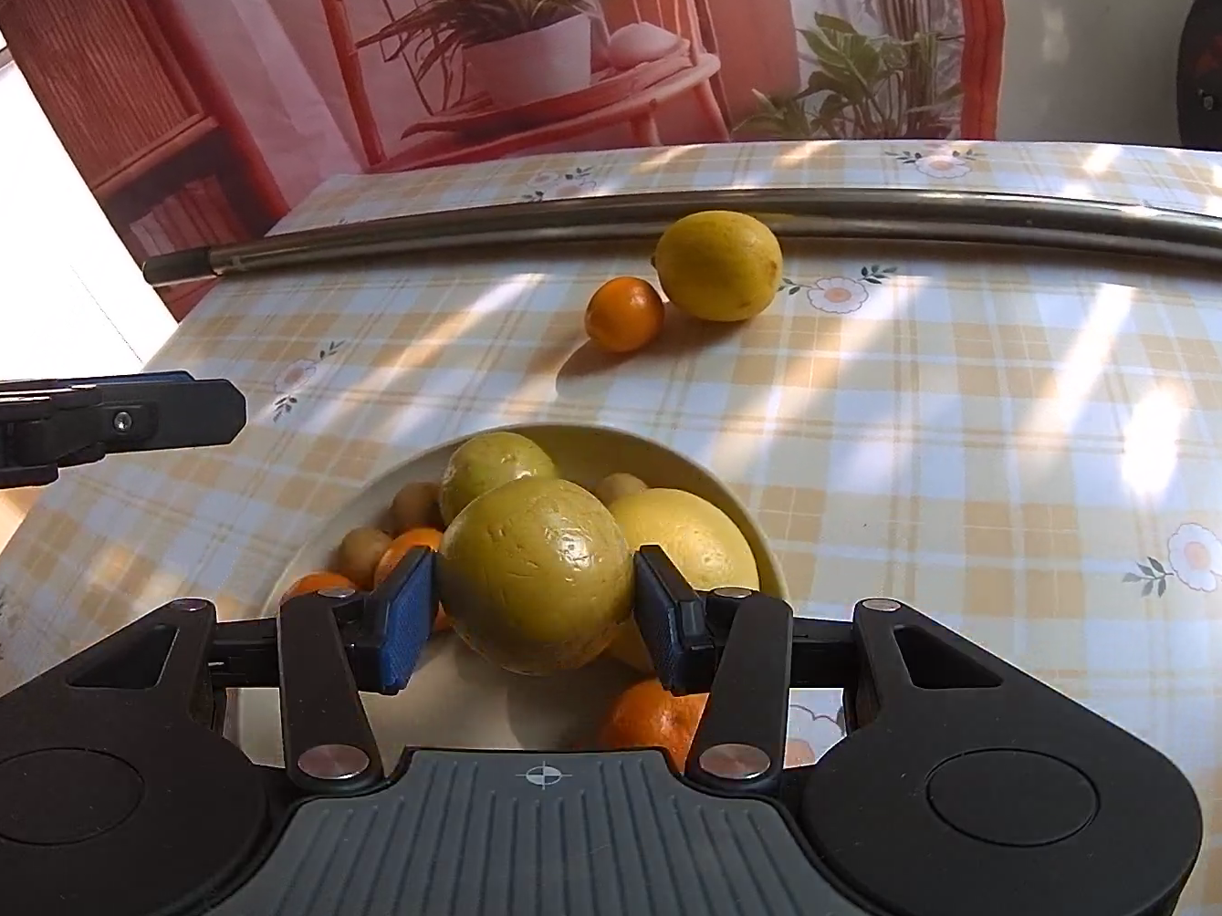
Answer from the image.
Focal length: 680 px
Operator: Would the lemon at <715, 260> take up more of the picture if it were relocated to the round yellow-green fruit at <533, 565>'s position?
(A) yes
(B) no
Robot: (A) yes
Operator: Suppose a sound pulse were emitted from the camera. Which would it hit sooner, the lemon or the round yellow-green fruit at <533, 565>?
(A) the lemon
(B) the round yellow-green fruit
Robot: (B) the round yellow-green fruit
